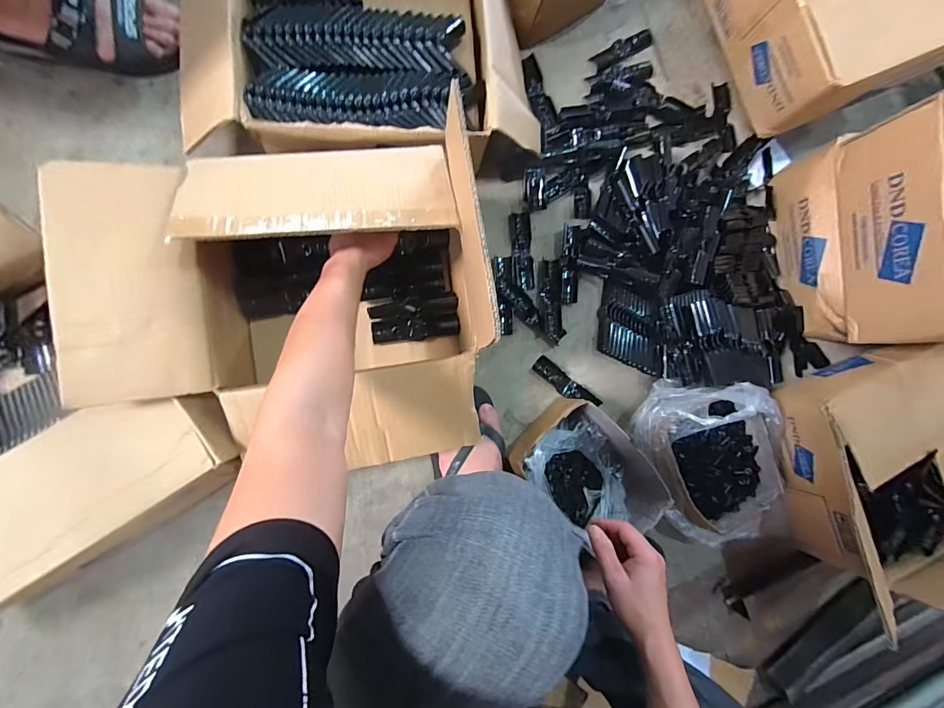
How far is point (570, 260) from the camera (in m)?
0.667
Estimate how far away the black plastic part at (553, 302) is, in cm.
67.5
